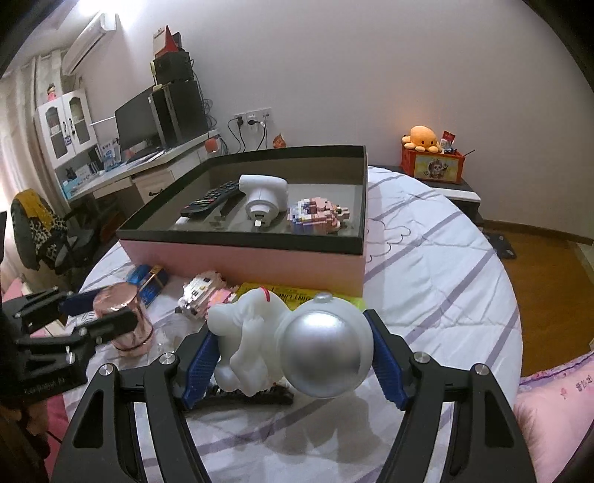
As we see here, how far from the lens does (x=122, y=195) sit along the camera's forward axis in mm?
1832

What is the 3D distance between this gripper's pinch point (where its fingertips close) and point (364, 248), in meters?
0.061

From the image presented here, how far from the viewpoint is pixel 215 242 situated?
0.562ft

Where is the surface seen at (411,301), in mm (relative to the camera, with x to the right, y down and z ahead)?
(90, 36, 154)

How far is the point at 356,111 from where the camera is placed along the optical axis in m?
1.025

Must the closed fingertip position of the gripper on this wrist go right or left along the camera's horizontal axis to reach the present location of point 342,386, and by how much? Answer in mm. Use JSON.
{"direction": "right", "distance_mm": 19}

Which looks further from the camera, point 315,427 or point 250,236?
point 250,236

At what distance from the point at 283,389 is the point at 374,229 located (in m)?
0.179

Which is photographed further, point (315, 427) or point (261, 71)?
point (261, 71)

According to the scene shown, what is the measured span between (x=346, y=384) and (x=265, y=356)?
3.7cm

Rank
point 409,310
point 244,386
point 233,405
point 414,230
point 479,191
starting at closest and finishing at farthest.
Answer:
point 244,386
point 233,405
point 409,310
point 414,230
point 479,191

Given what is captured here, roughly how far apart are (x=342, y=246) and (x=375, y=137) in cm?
122.9

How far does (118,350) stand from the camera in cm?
14.2

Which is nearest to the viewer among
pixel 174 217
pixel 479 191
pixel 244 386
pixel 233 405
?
pixel 244 386

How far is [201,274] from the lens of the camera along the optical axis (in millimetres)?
186

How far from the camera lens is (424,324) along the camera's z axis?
13.7 centimetres

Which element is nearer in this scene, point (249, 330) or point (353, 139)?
point (249, 330)

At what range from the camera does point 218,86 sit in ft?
3.444

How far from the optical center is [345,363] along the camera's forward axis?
79 mm

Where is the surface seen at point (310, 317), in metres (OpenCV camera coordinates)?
(0.007, 0.025, 0.089)

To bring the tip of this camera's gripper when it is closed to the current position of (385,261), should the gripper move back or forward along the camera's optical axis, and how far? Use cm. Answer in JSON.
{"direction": "forward", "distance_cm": 6.4}

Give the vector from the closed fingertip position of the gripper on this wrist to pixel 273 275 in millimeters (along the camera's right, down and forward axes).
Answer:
(-16, -21, 43)

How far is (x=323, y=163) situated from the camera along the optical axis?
0.323 meters

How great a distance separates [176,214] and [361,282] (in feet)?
0.945

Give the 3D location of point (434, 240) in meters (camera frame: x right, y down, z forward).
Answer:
(0.145, -0.015, 0.202)

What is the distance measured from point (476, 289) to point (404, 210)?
5.33 inches

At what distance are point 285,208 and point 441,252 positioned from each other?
17.9 cm
